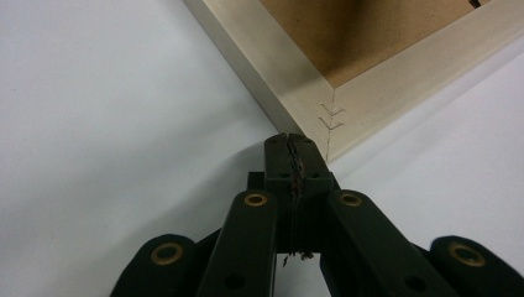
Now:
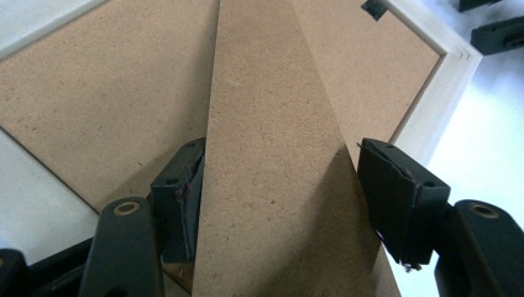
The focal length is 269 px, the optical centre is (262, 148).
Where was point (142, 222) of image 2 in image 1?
on the gripper
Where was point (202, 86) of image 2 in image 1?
out of view
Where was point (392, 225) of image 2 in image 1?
on the gripper
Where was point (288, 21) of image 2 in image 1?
out of view
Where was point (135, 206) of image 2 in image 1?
on the gripper
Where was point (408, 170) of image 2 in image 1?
on the gripper
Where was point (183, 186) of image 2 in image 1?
on the gripper
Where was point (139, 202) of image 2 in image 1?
on the gripper
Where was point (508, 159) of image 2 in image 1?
out of view
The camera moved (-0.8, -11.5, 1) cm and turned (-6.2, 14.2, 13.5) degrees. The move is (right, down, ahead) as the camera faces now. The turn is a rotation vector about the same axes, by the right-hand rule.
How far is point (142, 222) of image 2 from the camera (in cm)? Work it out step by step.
Same point in image 1: it moves with the camera, so can't triangulate
Estimated depth ≈ 6.0 cm
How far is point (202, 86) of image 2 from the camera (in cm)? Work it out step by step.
Same point in image 1: out of view, so can't triangulate
Estimated depth ≈ 13.2 cm
